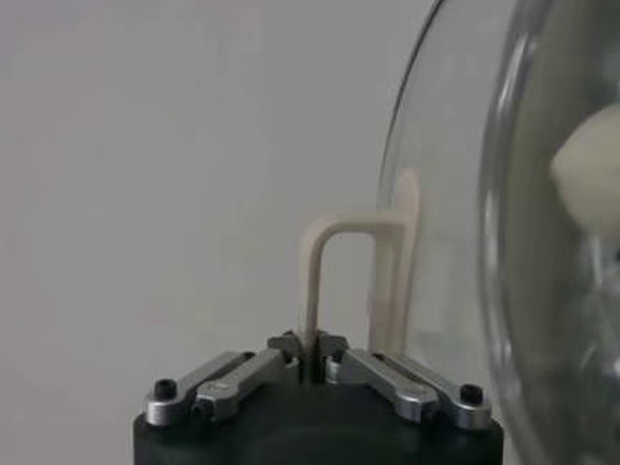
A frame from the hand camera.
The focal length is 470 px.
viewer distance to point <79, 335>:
50 cm
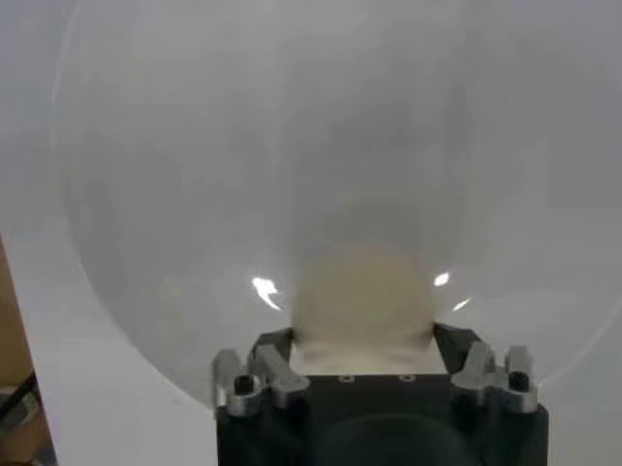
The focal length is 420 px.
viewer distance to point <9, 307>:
108 cm
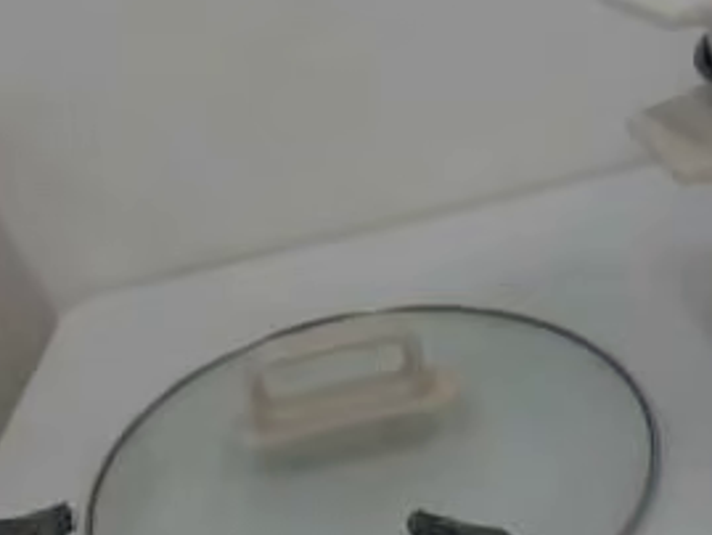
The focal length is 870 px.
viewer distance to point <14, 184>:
67 cm
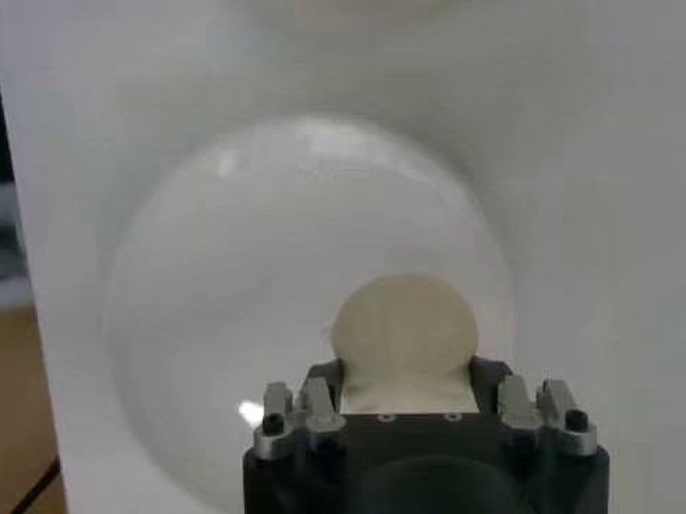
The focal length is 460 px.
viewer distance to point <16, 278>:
88 cm
